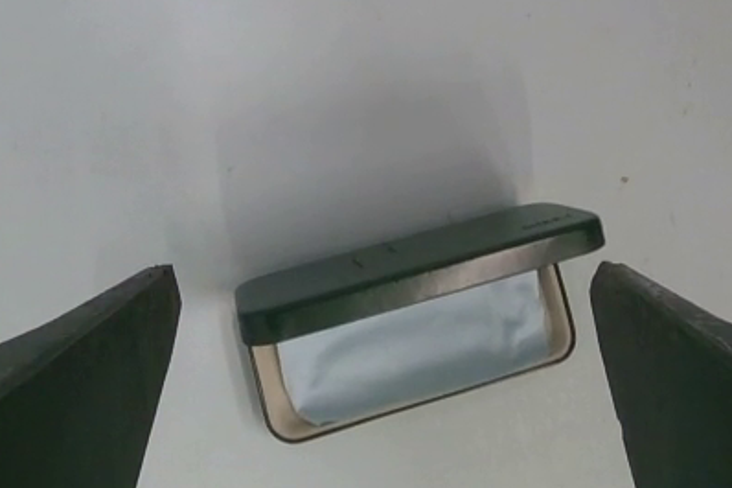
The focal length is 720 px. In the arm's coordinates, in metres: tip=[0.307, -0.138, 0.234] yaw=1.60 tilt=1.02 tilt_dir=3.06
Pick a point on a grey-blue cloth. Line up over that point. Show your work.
Grey-blue cloth: at (455, 341)
Going straight down, the gripper lands at: (316, 271)
Gap right in the image ≈ 0.074 m
Gap up in the image ≈ -0.036 m
Image right, in the arm's axes = (cos(yaw), sin(yaw)) = (cos(1.60), sin(1.60)) = (-0.029, 1.000)
Image up, in the arm's axes = (-sin(yaw), cos(yaw)) = (-1.000, -0.029)
Move = gap right * image right + gap up * image up = 0.074 * (-0.029, 1.000) + (-0.036) * (-1.000, -0.029) = (0.034, 0.075) m
New position = tip + move = (0.307, -0.138) + (0.034, 0.075) = (0.341, -0.063) m
Length of the move = sqrt(0.034^2 + 0.075^2) = 0.082 m
Already lined up (within 0.02 m)? 0.082 >= 0.02, so no
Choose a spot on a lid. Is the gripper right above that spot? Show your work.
Lid: at (330, 293)
Going straight down, the gripper lands at: (316, 271)
Gap right in the image ≈ 0.003 m
Gap up in the image ≈ -0.009 m
Image right, in the arm's axes = (cos(yaw), sin(yaw)) = (cos(1.60), sin(1.60)) = (-0.029, 1.000)
Image up, in the arm's axes = (-sin(yaw), cos(yaw)) = (-1.000, -0.029)
Move = gap right * image right + gap up * image up = 0.003 * (-0.029, 1.000) + (-0.009) * (-1.000, -0.029) = (0.009, 0.003) m
New position = tip + move = (0.307, -0.138) + (0.009, 0.003) = (0.316, -0.135) m
Length of the move = sqrt(0.009^2 + 0.003^2) = 0.009 m
Lined up (within 0.02 m)? 0.009 < 0.02, so yes
